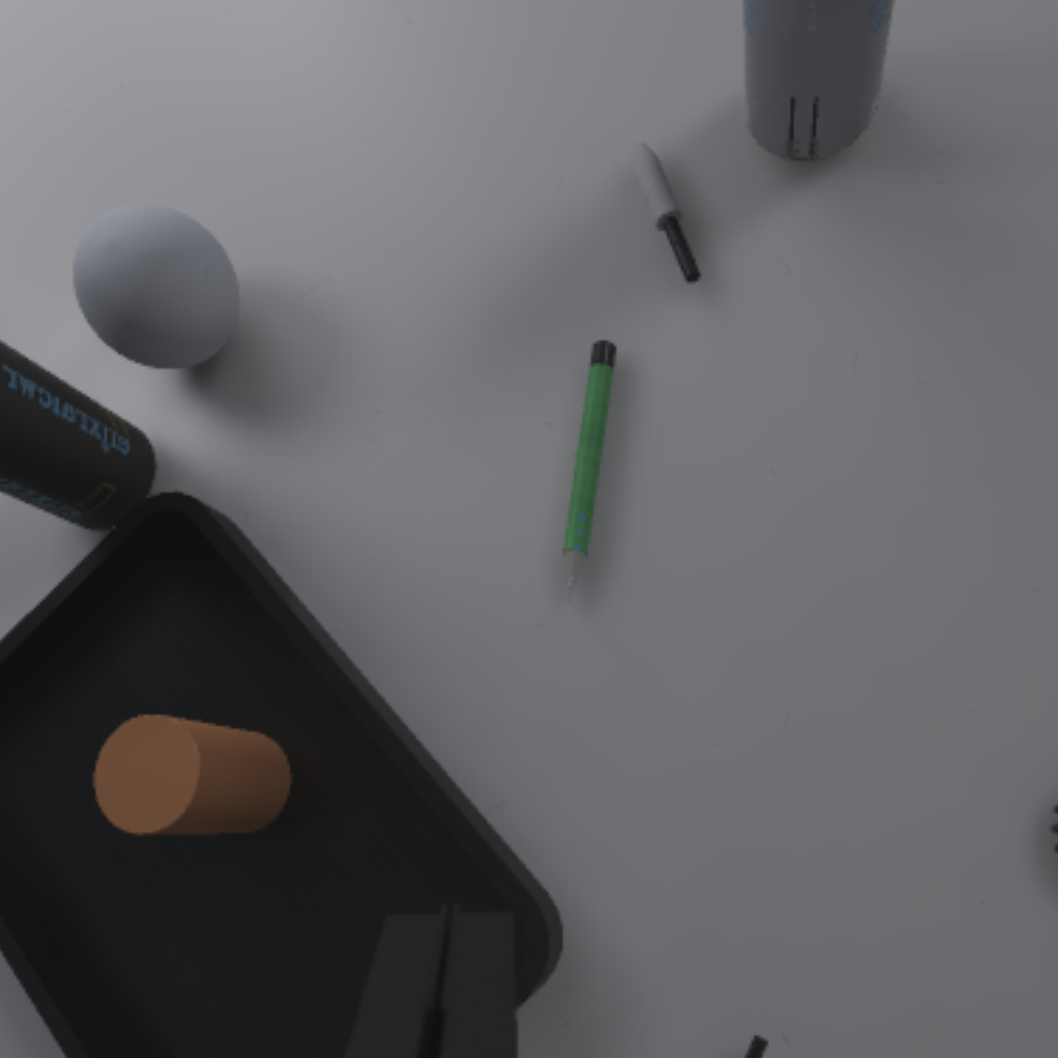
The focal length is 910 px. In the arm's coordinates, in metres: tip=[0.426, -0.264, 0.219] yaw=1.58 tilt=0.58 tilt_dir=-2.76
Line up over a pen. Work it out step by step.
Pen: at (589, 460)
Spot straight below the gripper: (672, 867)
Offset right in the picture: about -0.026 m
Offset up in the picture: about 0.160 m
Picture right, in the arm's axes = (cos(yaw), sin(yaw)) = (cos(1.58), sin(1.58)) = (-0.009, 1.000)
Picture up, in the arm's axes = (-sin(yaw), cos(yaw)) = (-1.000, -0.009)
Move = offset right * picture right + offset up * picture up = -0.026 * (-0.009, 1.000) + 0.160 * (-1.000, -0.009) = (-0.160, -0.027) m
Target = tip + move = (0.426, -0.264) + (-0.160, -0.027) = (0.266, -0.291) m
Length of the move = sqrt((-0.160)^2 + (-0.027)^2) = 0.162 m
Lined up before moving (within 0.02 m)? 0.162 >= 0.02, so no
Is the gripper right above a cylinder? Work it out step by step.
Cylinder: at (189, 778)
Spot straight below the gripper: (672, 867)
Offset right in the picture: about -0.160 m
Offset up in the picture: about 0.034 m
Picture right, in the arm's axes = (cos(yaw), sin(yaw)) = (cos(1.58), sin(1.58)) = (-0.009, 1.000)
Picture up, in the arm's axes = (-sin(yaw), cos(yaw)) = (-1.000, -0.009)
Move = offset right * picture right + offset up * picture up = -0.160 * (-0.009, 1.000) + 0.034 * (-1.000, -0.009) = (-0.033, -0.160) m
Target = tip + move = (0.426, -0.264) + (-0.033, -0.160) = (0.393, -0.424) m
Length of the move = sqrt((-0.033)^2 + (-0.160)^2) = 0.163 m
Lined up (within 0.02 m)? 0.163 >= 0.02, so no
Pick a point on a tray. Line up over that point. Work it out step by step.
Tray: at (201, 929)
Spot straight below the gripper: (672, 867)
Offset right in the picture: about -0.194 m
Offset up in the picture: about -0.023 m
Picture right, in the arm's axes = (cos(yaw), sin(yaw)) = (cos(1.58), sin(1.58)) = (-0.009, 1.000)
Picture up, in the arm's axes = (-sin(yaw), cos(yaw)) = (-1.000, -0.009)
Move = offset right * picture right + offset up * picture up = -0.194 * (-0.009, 1.000) + (-0.023) * (-1.000, -0.009) = (0.025, -0.194) m
Target = tip + move = (0.426, -0.264) + (0.025, -0.194) = (0.451, -0.458) m
Length of the move = sqrt(0.025^2 + (-0.194)^2) = 0.196 m
Lined up before moving (within 0.02 m)? 0.196 >= 0.02, so no
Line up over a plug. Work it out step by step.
Plug: at (662, 206)
Spot straight below the gripper: (672, 867)
Offset right in the picture: about 0.007 m
Offset up in the picture: about 0.267 m
Picture right, in the arm's axes = (cos(yaw), sin(yaw)) = (cos(1.58), sin(1.58)) = (-0.009, 1.000)
Picture up, in the arm's axes = (-sin(yaw), cos(yaw)) = (-1.000, -0.009)
Move = offset right * picture right + offset up * picture up = 0.007 * (-0.009, 1.000) + 0.267 * (-1.000, -0.009) = (-0.267, 0.005) m
Target = tip + move = (0.426, -0.264) + (-0.267, 0.005) = (0.159, -0.259) m
Length of the move = sqrt((-0.267)^2 + 0.005^2) = 0.267 m
Lined up before moving (within 0.02 m)? 0.267 >= 0.02, so no
